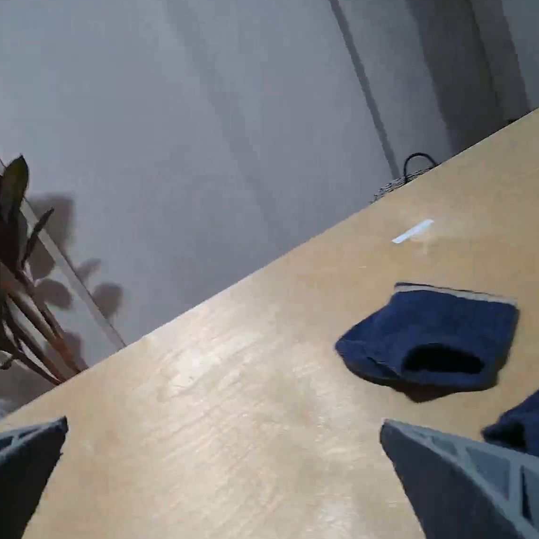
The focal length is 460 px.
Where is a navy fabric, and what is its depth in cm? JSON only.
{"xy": [446, 338], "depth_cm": 25.6}
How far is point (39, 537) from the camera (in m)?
0.32
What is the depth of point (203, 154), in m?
1.78
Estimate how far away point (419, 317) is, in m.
0.29
